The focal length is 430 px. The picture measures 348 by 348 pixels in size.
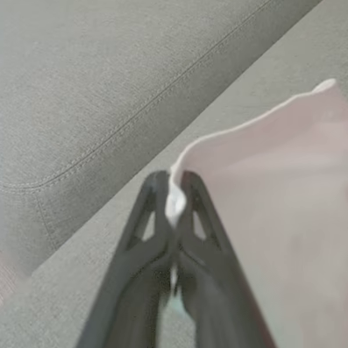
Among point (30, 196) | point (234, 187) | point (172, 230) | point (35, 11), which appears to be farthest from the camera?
point (35, 11)

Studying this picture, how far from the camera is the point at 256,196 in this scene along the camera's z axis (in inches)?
4.85

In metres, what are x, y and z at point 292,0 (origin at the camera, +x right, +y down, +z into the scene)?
(0.152, -0.223, 0.535)

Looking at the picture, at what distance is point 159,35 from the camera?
497 mm

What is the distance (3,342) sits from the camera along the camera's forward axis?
0.808 feet

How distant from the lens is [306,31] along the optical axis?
378 mm

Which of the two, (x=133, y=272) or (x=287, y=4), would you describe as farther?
(x=287, y=4)

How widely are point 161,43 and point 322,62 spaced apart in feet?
0.739

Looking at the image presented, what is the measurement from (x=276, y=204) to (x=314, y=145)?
2.8cm

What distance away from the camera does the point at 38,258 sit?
430 millimetres

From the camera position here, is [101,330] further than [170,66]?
No

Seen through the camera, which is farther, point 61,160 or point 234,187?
point 61,160

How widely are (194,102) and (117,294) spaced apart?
1.330ft

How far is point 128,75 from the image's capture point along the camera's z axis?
46.5 centimetres

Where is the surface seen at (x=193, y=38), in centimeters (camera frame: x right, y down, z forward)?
(2.2, -15.8, 48.7)

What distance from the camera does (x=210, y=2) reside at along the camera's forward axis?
523 mm

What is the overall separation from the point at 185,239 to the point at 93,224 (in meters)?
0.233

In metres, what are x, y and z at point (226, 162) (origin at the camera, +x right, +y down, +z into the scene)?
(0.015, -0.003, 0.120)

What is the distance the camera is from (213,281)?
0.243 ft

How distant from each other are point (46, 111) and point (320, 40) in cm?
28.6

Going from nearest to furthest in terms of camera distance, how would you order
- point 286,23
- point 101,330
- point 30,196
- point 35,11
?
1. point 101,330
2. point 30,196
3. point 286,23
4. point 35,11

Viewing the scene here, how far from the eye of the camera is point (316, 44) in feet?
1.120

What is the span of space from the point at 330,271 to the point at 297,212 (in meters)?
0.020
